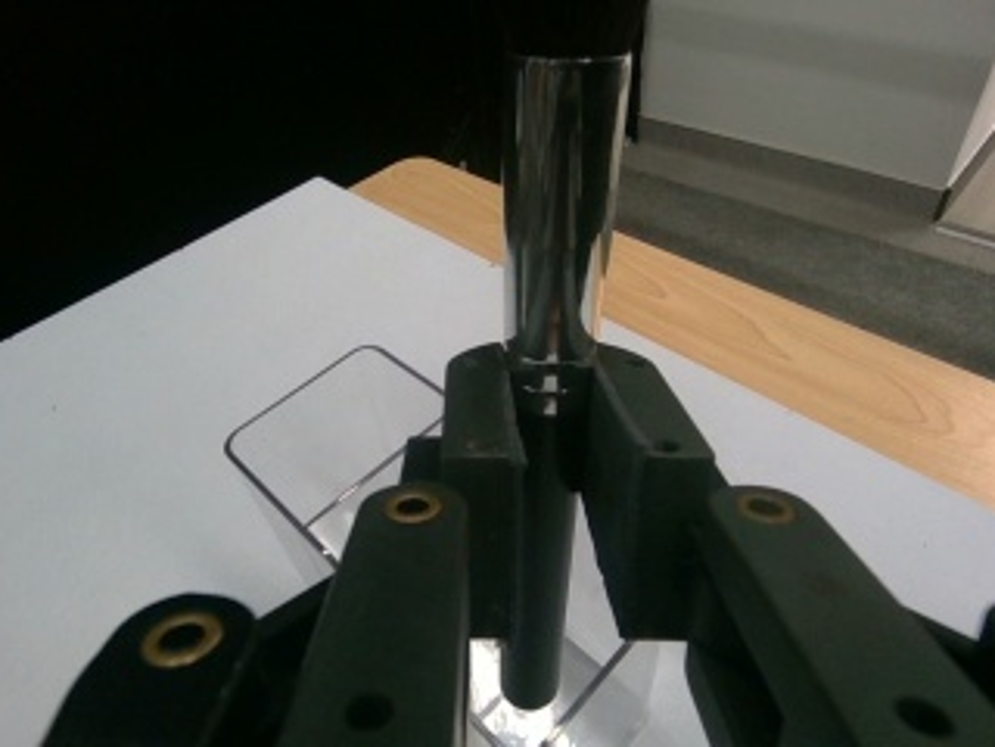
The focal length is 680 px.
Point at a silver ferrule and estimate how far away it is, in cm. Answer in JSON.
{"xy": [567, 91], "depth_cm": 7.4}
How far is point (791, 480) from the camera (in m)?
0.293
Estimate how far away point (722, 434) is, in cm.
31.5
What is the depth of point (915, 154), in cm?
146.7
